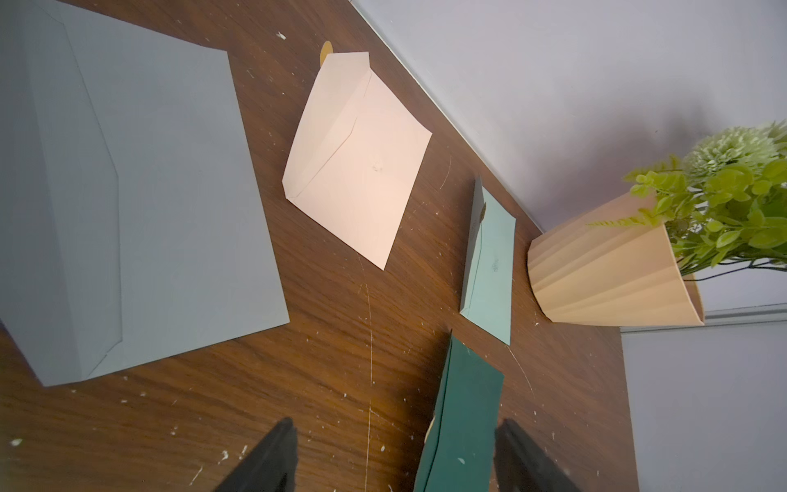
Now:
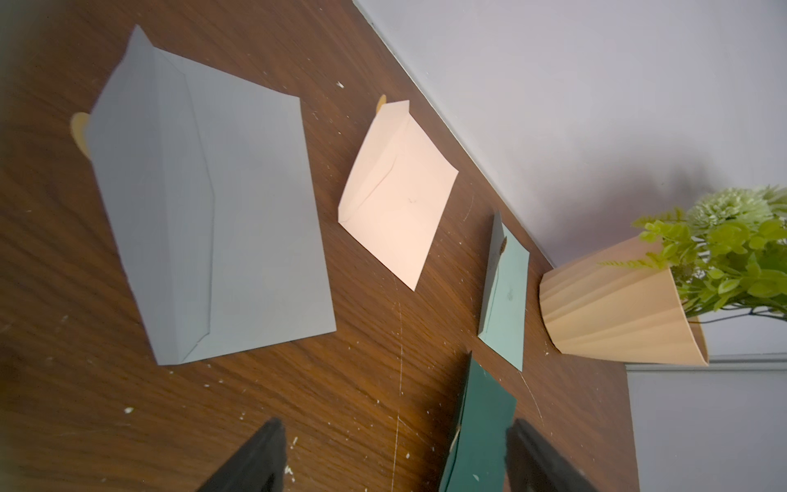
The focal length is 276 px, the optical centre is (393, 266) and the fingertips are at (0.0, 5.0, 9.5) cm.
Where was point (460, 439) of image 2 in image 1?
[443, 423]
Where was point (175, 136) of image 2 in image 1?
[56, 104]
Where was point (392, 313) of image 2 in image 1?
[358, 296]
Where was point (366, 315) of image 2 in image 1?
[326, 301]
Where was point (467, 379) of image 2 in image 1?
[448, 359]
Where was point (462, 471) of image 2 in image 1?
[446, 456]
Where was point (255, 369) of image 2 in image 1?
[187, 376]
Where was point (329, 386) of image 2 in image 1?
[284, 385]
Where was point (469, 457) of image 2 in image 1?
[452, 440]
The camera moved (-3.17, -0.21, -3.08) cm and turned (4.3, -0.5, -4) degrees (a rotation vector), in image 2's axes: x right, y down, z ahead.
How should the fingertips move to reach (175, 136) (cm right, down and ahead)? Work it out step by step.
In image 1: (56, 104)
Lens distortion: small
Without the rotation = (56, 104) rotated by (-4.3, 0.5, 4) degrees = (87, 111)
Shift in x = 87 − 175 = -88 px
Pixels from centre = 87 − 393 = -306 px
Depth = (focal length × move right − pixels from centre × move ahead) / shift = (276 × (-3.17) − (-306) × (-3.08)) / (-88) = (-874.92 − 942.48) / (-88) = -1817.4 / (-88) = 20.7 cm
Right of the camera ≈ -16.4 cm
Down from the camera ≈ -9.2 cm
From the fingertips = (right, down, depth) − fingertips = (-16.4, -9.2, 20.7) − (0.0, 5.0, 9.5) = (-16.4, -14.2, 11.2) cm
Between the fingers? no
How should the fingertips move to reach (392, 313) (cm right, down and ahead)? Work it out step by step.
In image 1: (358, 296)
Lens distortion: small
Without the rotation = (358, 296) rotated by (-4.3, 0.5, 4) degrees = (357, 315)
Shift in x = 357 − 392 = -35 px
Pixels from centre = 357 − 393 = -36 px
Depth = (focal length × move right − pixels from centre × move ahead) / shift = (276 × (-3.17) − (-36) × (-3.08)) / (-35) = (-874.92 − 110.88) / (-35) = -985.8 / (-35) = 28.2 cm
Right of the camera ≈ -0.1 cm
Down from the camera ≈ 4.4 cm
From the fingertips = (right, down, depth) − fingertips = (-0.1, 4.4, 28.2) − (0.0, 5.0, 9.5) = (-0.1, -0.6, 18.7) cm
Between the fingers? no
